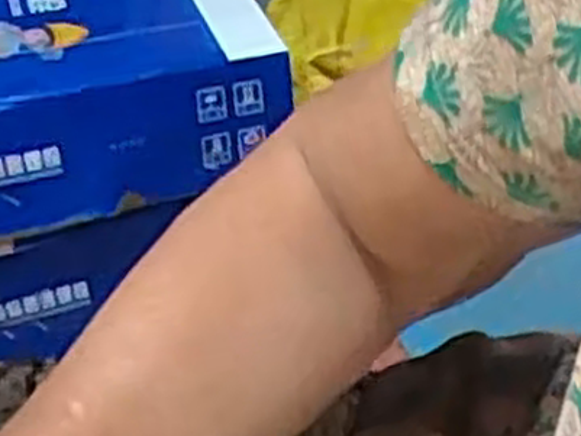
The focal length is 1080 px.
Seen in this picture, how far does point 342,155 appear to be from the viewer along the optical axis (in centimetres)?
37.4

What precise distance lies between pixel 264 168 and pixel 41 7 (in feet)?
1.99

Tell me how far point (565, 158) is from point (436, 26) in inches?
2.53

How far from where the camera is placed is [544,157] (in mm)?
304

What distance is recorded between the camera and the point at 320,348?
1.251 feet

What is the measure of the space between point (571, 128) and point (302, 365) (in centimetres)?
13.9

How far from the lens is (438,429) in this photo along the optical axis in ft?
1.47

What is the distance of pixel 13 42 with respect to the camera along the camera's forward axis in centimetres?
89.0

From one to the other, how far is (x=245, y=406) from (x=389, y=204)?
0.08m

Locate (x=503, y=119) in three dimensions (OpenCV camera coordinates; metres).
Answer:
(0.062, -0.029, 0.311)

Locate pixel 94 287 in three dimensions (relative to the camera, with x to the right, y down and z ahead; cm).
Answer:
(-16.3, 5.9, 93.4)

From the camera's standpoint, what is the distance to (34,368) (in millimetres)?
435

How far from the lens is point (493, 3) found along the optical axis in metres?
0.31

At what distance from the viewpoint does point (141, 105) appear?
0.86 m

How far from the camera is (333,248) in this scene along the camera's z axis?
376 mm

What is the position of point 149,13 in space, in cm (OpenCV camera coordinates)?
(-11.4, -16.8, 90.8)

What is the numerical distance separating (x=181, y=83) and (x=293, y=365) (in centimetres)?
51.2
